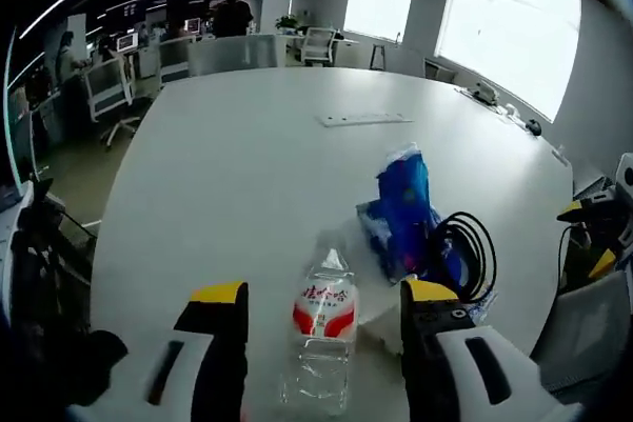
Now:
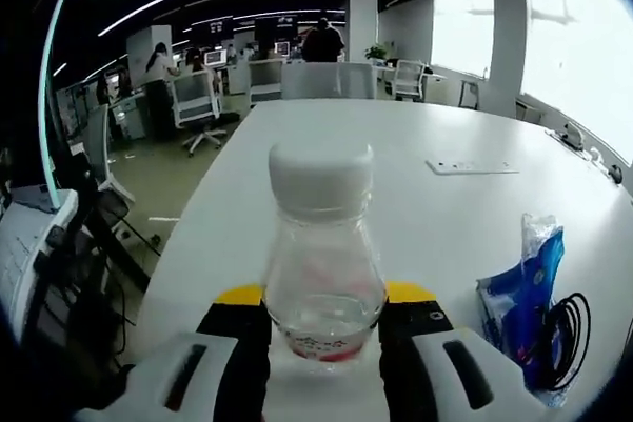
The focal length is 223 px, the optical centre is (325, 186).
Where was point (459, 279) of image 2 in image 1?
[344, 208]
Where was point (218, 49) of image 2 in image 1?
[130, 33]
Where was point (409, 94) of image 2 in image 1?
[318, 59]
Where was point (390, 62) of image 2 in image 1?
[300, 30]
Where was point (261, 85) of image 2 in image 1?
[171, 65]
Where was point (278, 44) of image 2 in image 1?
[189, 21]
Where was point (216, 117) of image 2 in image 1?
[129, 104]
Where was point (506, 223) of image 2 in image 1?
hidden
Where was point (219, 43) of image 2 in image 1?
[132, 26]
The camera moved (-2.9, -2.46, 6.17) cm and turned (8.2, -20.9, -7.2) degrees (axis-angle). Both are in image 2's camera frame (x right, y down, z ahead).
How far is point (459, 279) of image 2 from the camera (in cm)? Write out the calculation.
Same point in image 1: (344, 208)
Lens distortion: too large to triangulate
Depth by eye ≈ 20.3 cm
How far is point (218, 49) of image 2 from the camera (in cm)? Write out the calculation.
Same point in image 1: (130, 33)
Lens distortion: too large to triangulate
Depth by eye ≈ 244.7 cm
